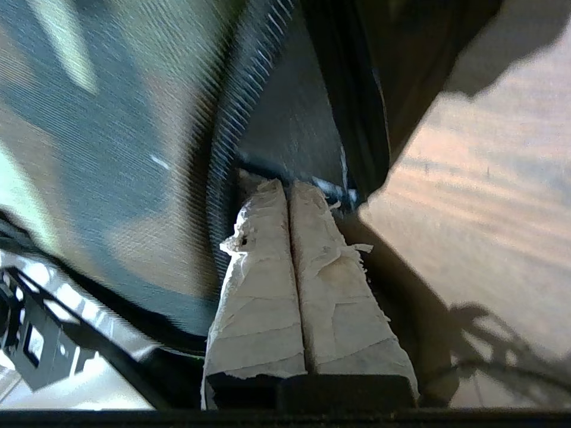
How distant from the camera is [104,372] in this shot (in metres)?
0.508

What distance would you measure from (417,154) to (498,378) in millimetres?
441

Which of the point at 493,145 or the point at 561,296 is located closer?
the point at 493,145

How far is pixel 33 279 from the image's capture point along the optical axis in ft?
2.076

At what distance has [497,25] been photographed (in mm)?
247

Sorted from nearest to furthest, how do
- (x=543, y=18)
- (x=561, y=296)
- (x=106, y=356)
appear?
1. (x=543, y=18)
2. (x=561, y=296)
3. (x=106, y=356)

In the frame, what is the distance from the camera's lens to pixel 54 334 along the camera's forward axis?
0.560 meters

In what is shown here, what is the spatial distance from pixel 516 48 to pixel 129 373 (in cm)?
56.0

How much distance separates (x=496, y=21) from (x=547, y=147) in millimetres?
99

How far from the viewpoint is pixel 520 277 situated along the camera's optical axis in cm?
40.8

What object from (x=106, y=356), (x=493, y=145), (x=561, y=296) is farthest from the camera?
(x=106, y=356)

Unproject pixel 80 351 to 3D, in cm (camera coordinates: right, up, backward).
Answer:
(-29.9, -20.1, -53.0)

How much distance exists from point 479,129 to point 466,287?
9.53 inches

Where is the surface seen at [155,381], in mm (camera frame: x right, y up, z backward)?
(-184, -238, -523)

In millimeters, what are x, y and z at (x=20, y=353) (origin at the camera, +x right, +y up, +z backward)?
(-458, -242, -618)

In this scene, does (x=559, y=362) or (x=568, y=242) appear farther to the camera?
(x=559, y=362)

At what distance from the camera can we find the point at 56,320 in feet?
1.852

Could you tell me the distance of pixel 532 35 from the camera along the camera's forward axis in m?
0.241

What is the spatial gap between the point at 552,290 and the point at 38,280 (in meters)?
0.736

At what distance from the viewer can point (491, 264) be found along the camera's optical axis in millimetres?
420

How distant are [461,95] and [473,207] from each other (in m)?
0.119

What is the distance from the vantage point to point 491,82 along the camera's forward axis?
0.277m

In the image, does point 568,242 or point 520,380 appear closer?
point 568,242
